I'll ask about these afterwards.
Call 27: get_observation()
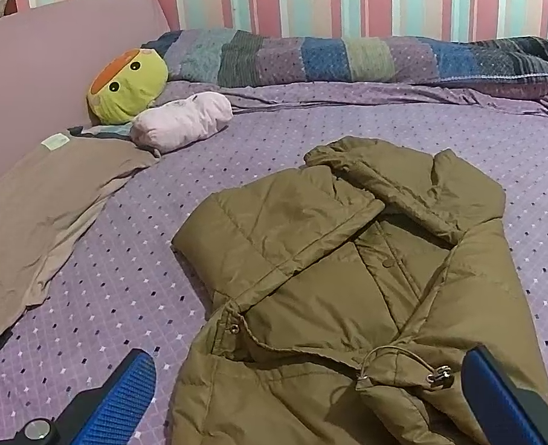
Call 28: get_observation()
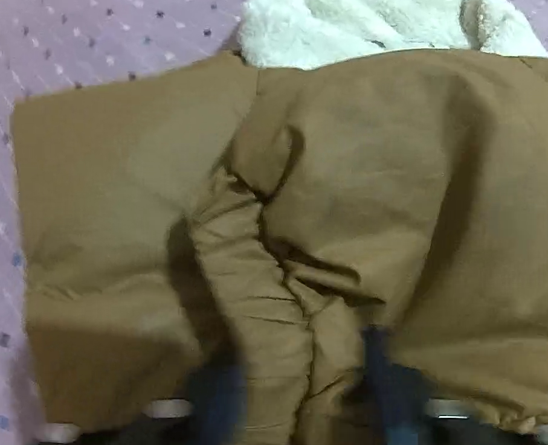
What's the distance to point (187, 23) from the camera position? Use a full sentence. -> In camera coordinates, point (187, 23) has a depth of 29.2 cm.
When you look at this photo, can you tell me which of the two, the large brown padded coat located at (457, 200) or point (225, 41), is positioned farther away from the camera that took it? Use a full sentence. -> Between the large brown padded coat located at (457, 200) and point (225, 41), the greater distance from the camera belongs to point (225, 41).
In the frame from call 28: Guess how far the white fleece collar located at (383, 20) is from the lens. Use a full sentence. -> The white fleece collar located at (383, 20) has a depth from the camera of 26.8 cm.
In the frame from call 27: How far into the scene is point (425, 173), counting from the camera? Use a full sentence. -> Point (425, 173) is at a depth of 66.0 cm.
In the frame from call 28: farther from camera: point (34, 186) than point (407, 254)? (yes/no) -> Yes.
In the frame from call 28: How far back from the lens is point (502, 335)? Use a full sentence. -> Point (502, 335) has a depth from the camera of 9.8 cm.
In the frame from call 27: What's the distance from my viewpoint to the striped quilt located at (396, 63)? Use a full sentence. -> Judging by eye, the striped quilt located at (396, 63) is 118.7 cm from the camera.
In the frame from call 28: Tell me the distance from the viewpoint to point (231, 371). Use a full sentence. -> The distance between the lens and point (231, 371) is 9.0 cm.
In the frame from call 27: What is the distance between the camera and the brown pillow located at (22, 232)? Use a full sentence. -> The brown pillow located at (22, 232) is at a depth of 65.7 cm.
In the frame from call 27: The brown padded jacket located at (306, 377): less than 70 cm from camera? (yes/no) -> Yes.
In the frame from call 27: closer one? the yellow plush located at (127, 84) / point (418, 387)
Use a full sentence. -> Between the yellow plush located at (127, 84) and point (418, 387), the lens is nearest to point (418, 387).
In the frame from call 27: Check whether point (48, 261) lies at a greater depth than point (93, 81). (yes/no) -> No.
